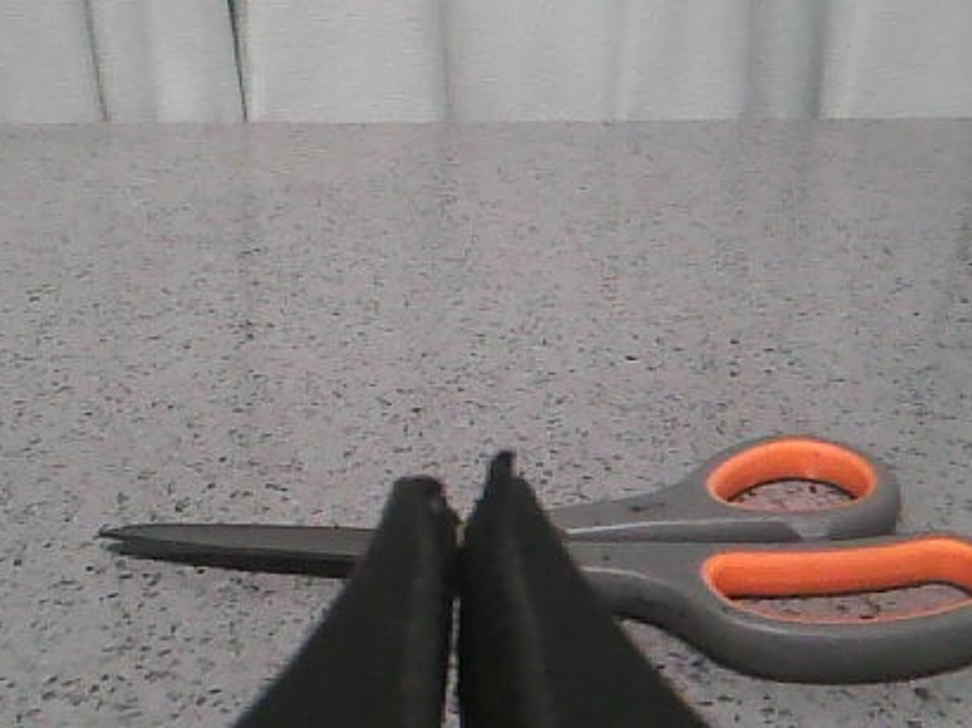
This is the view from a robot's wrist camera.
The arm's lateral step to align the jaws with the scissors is 5 centimeters to the right.
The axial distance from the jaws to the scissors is 12 centimeters.
